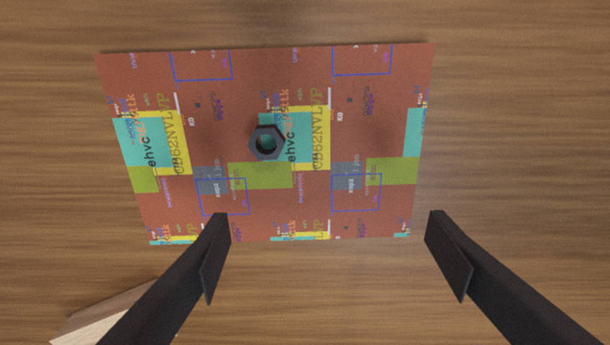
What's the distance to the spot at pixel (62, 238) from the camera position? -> The camera is 21.2 centimeters from the spot at pixel (62, 238).
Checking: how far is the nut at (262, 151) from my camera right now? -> 16.9 centimeters, roughly.
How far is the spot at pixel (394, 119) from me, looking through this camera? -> Somewhere near 16.8 centimeters.
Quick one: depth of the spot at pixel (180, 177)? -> It's about 18.2 centimeters away.
